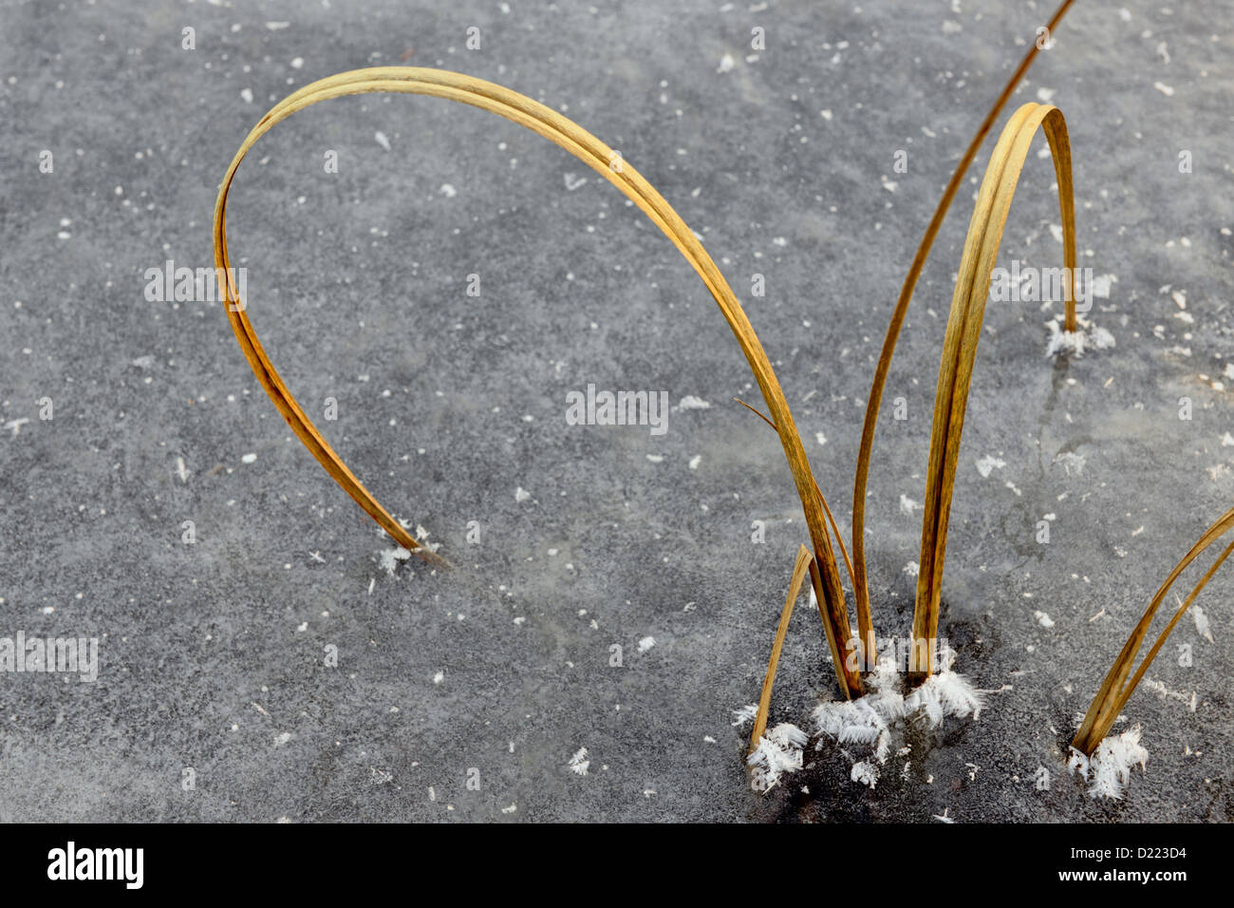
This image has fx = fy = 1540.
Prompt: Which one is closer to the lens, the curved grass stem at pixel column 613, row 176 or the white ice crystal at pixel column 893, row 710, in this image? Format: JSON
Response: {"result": "curved grass stem"}

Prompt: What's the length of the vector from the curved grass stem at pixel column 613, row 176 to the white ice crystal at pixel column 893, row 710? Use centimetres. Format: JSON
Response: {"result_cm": 33.3}

